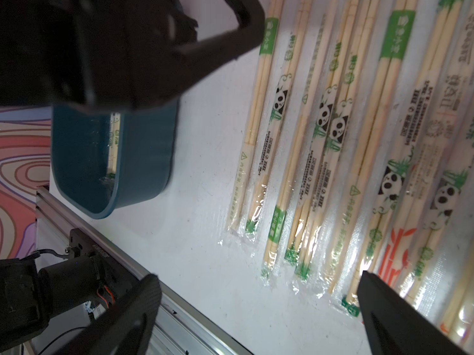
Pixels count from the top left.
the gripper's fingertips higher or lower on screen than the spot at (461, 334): Higher
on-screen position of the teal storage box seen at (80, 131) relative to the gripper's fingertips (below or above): Above
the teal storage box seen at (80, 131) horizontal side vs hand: Left
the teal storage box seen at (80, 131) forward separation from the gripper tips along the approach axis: 8 inches
